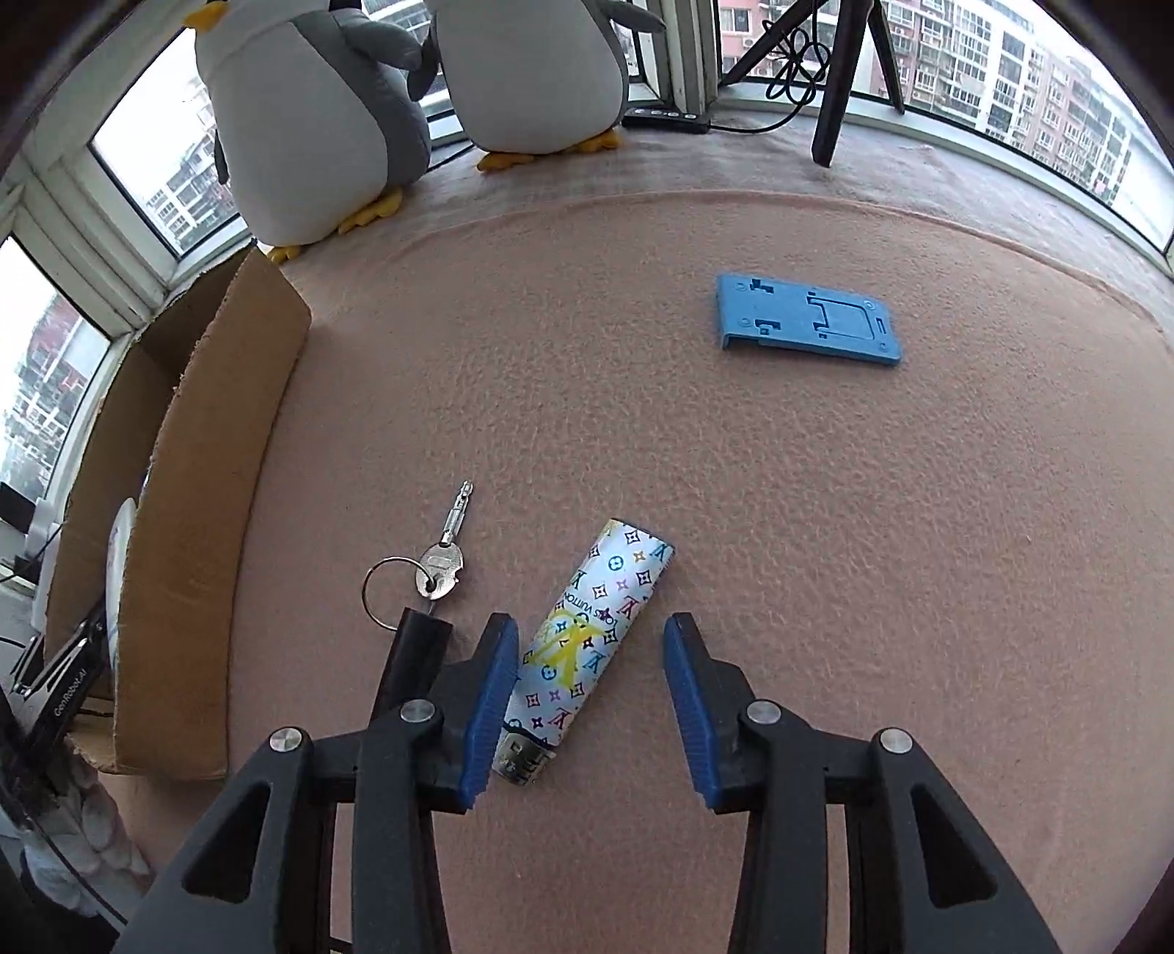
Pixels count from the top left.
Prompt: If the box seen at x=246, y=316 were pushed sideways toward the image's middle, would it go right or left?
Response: Right

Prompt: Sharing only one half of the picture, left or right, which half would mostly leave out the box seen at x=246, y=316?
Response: Right

